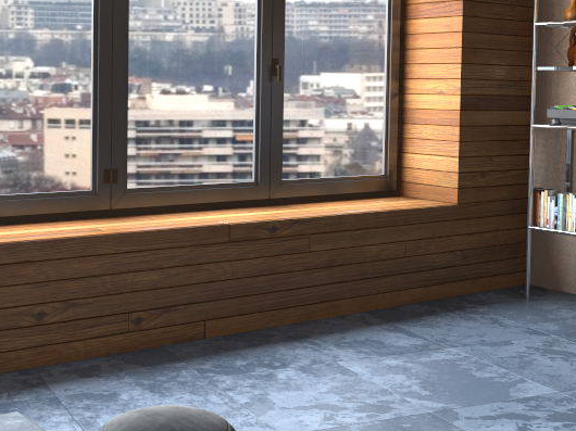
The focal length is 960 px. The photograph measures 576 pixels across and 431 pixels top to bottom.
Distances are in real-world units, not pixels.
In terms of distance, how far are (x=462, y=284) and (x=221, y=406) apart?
239 cm

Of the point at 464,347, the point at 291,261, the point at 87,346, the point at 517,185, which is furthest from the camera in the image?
the point at 517,185

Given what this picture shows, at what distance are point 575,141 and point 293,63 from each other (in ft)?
5.67

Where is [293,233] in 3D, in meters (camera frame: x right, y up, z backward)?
(0.03, -0.09, -4.79)

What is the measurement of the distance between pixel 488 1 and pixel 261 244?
6.72ft

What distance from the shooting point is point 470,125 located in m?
5.50

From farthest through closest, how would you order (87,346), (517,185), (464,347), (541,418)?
(517,185) → (464,347) → (87,346) → (541,418)

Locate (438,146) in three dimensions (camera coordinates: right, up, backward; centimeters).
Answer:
(87, 40, -558)

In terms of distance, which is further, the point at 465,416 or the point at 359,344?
the point at 359,344

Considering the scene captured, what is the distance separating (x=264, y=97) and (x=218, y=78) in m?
0.30

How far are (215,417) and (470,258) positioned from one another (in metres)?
3.68

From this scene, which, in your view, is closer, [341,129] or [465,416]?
[465,416]

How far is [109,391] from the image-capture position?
3.74 metres

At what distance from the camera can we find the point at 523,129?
5799 millimetres

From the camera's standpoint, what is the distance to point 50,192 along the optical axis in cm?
446

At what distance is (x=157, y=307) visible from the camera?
4348mm

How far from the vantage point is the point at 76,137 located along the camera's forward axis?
451 centimetres

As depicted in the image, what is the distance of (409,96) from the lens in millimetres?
5738

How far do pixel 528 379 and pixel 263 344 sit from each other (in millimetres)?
1182

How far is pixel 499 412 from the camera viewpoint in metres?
3.60

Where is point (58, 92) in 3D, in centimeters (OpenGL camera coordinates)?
(-107, 57, -443)

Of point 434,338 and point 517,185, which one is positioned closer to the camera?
point 434,338

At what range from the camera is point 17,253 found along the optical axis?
3909mm
